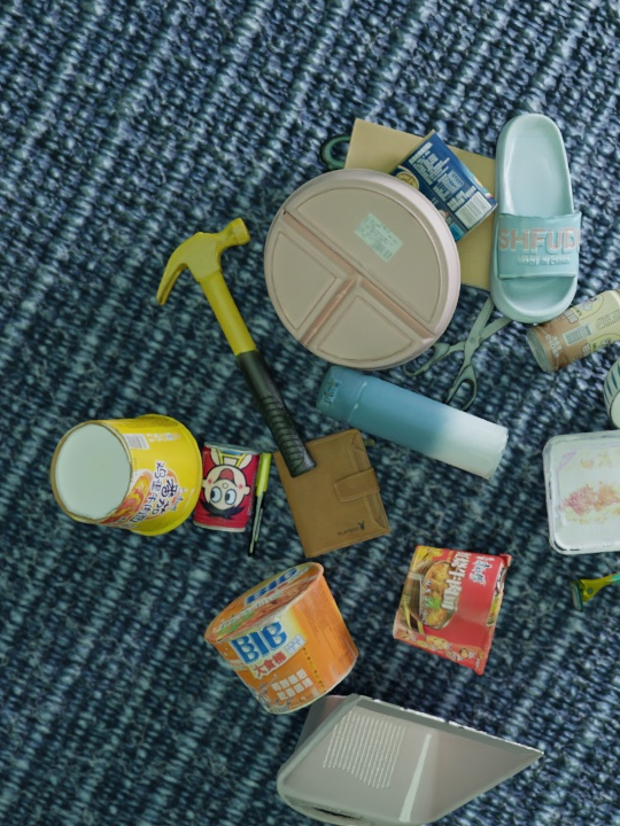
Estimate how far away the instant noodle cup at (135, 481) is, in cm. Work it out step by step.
Edges: (50, 474), (202, 474)
Actual span ≈ 16.6 cm
Span in pixels = 202 − 50 = 152 px
Focal length ≈ 1050 px
Depth = focal length × actual span ÷ span in pixels = 1050 × 16.6 ÷ 152 = 114.7 cm
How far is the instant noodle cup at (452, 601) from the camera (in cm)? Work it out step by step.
Edges: (506, 554), (477, 674)
Actual span ≈ 13.9 cm
Span in pixels = √((506 − 477)² + (674 − 554)²) = 123 px
Depth = focal length × actual span ÷ span in pixels = 1050 × 13.9 ÷ 123 = 118.7 cm
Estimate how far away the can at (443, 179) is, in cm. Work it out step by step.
Edges: (412, 151), (481, 222)
Actual span ≈ 11.0 cm
Span in pixels = √((481 − 412)² + (222 − 151)²) = 99 px
Depth = focal length × actual span ÷ span in pixels = 1050 × 11.0 ÷ 99 = 116.7 cm
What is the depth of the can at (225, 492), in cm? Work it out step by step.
Edges: (232, 445), (220, 531)
Actual span ≈ 9.8 cm
Span in pixels = √((232 − 220)² + (531 − 445)²) = 87 px
Depth = focal length × actual span ÷ span in pixels = 1050 × 9.8 ÷ 87 = 118.3 cm
